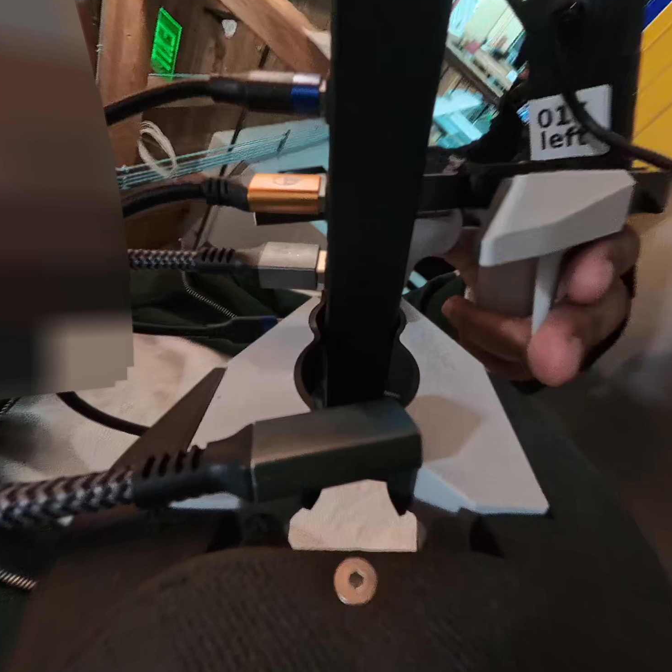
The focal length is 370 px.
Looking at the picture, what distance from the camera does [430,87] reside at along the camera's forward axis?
0.070m

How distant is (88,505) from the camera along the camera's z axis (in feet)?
0.214

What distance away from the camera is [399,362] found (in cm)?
10.6

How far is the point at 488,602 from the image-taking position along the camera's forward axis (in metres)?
0.048

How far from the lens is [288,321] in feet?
0.375

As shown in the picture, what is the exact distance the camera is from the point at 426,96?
0.071 m

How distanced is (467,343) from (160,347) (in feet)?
0.956

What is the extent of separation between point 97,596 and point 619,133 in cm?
23.5

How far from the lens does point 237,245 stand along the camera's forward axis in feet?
16.499

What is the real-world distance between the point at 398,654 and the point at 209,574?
2.7 cm

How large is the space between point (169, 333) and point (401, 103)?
31.1 cm

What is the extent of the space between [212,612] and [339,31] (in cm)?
9.4

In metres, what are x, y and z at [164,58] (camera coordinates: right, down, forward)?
(-1.148, -1.895, 2.524)

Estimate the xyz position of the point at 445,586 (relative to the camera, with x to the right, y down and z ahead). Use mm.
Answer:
(15, 34, 49)

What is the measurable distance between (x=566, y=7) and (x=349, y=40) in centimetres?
14.9

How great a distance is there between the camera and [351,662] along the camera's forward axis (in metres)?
0.044

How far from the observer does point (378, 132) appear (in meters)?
0.076

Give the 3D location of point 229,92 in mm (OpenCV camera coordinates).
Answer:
(-27, -64, 96)
